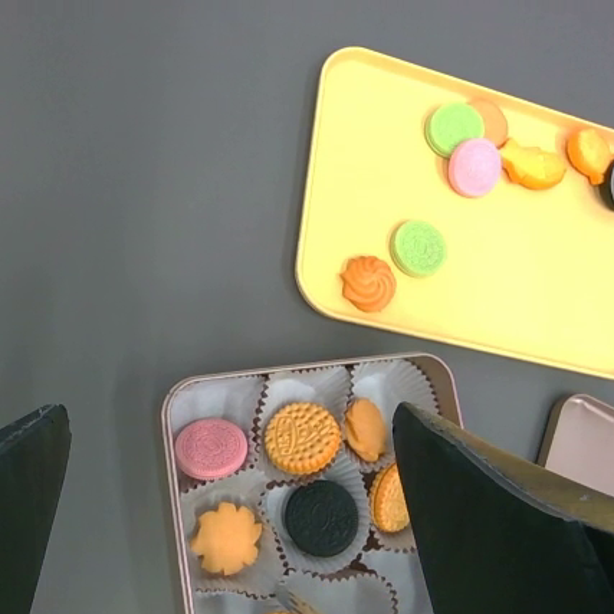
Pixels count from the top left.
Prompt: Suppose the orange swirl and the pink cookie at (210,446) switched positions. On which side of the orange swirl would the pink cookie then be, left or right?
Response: Right

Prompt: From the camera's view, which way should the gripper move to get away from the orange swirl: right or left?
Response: Left

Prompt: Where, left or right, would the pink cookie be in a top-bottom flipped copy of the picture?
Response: Left

